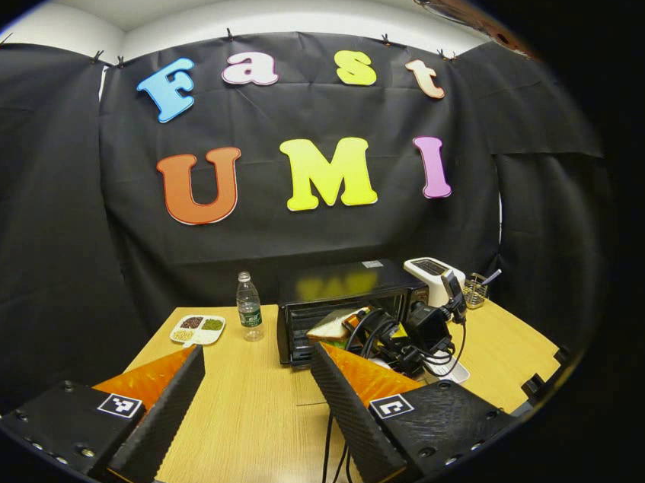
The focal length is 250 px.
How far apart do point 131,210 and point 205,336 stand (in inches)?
22.53

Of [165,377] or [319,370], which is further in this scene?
[319,370]

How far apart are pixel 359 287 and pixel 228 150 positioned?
658mm

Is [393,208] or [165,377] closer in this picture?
[165,377]

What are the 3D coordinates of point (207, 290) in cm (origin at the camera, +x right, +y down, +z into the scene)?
(-40.0, 20.3, 77.4)

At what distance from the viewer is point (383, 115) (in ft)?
2.816

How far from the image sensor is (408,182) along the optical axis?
879 millimetres

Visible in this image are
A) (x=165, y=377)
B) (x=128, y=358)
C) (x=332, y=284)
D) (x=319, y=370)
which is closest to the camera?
(x=165, y=377)

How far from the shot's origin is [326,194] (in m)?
0.834

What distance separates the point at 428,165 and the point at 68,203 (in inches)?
51.86

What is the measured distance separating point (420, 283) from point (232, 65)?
1054 millimetres

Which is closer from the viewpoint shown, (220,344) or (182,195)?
(220,344)

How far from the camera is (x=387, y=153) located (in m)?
0.877

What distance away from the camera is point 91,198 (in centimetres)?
53.3

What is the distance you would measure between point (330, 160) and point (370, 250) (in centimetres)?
38.9

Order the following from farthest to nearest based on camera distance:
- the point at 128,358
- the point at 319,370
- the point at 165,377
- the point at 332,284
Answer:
the point at 128,358
the point at 332,284
the point at 319,370
the point at 165,377

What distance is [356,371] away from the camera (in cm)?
10.9

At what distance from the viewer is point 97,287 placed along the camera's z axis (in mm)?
537

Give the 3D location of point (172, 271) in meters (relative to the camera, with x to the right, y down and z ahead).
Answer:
(-0.524, 0.123, 0.735)

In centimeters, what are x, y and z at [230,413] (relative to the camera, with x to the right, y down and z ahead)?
(-14.4, 36.8, 32.1)

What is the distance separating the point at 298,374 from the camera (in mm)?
452

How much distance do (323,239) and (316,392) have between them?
55.4cm

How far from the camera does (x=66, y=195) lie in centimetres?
42.6
